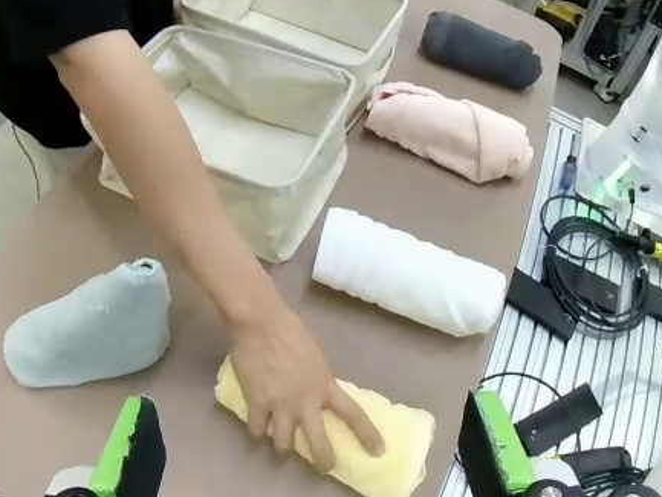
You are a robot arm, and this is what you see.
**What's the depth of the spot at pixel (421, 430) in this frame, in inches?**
That's 20.8 inches.

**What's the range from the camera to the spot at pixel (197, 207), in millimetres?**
It's 473 millimetres away.

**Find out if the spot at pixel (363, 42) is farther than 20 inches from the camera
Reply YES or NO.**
YES.

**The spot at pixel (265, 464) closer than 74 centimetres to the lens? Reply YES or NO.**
YES.

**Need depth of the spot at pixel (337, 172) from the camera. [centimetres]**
Approximately 73.7 centimetres.

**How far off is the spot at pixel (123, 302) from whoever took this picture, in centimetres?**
47.1 centimetres, roughly.

